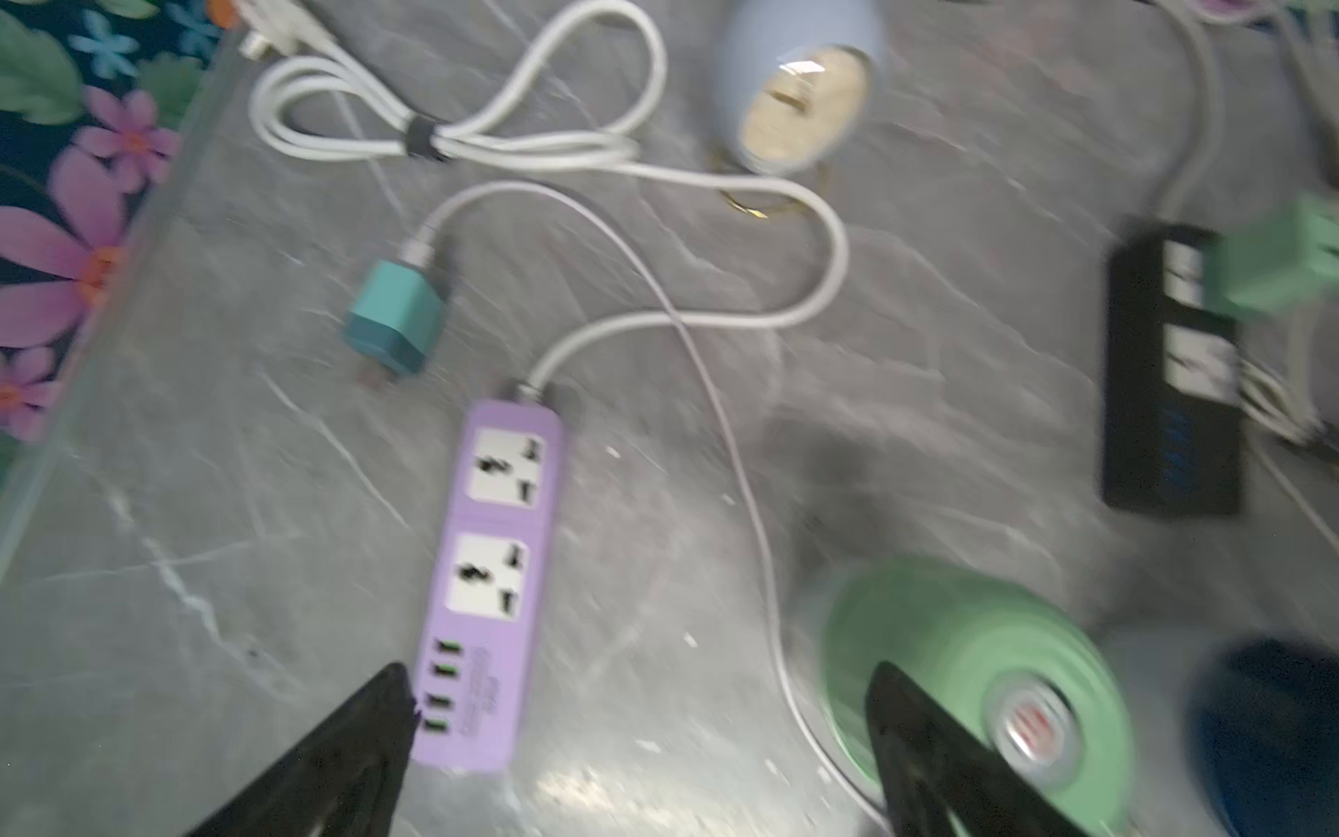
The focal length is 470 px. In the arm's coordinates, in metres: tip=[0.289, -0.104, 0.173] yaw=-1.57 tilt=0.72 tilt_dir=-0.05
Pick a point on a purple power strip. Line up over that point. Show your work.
Purple power strip: pixel (501, 580)
Going straight down, the gripper lands at: (633, 600)
Error right in the image ≈ -0.064 m
Error up in the image ≈ 0.012 m
Image right, in the arm's axes = (cos(yaw), sin(yaw)) = (cos(-1.57), sin(-1.57)) = (0.001, -1.000)
Image up, in the arm's axes = (-sin(yaw), cos(yaw)) = (1.000, 0.001)
Move = error right * image right + error up * image up = -0.064 * (0.001, -1.000) + 0.012 * (1.000, 0.001) = (0.012, 0.064) m
Target = tip + move = (0.289, -0.104) + (0.012, 0.064) = (0.301, -0.040) m
Length of the move = sqrt(0.012^2 + 0.064^2) = 0.065 m
Lined up already (within 0.02 m)? 0.065 >= 0.02, so no
